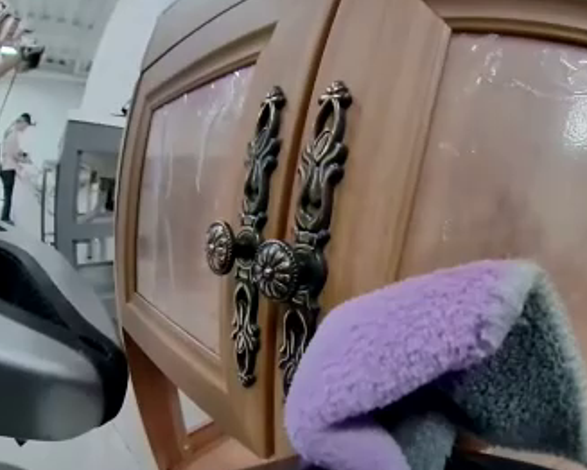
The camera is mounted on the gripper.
Let me know the depth of the point at column 201, row 345. Tell me briefly.
Maybe 18.8 cm.
The point at column 320, row 417 — depth? Answer in a sentence.
I'd estimate 6.0 cm.
Is it the point at column 176, row 237 or the point at column 492, row 219 that's farther from the camera? Answer in a sentence.
The point at column 176, row 237 is farther.
The point at column 324, row 415 — depth? Tell me briefly.
Looks like 5.9 cm.
Give me the range from the camera to the point at column 377, row 185. Answer in a sentence.
That's 9.2 cm.
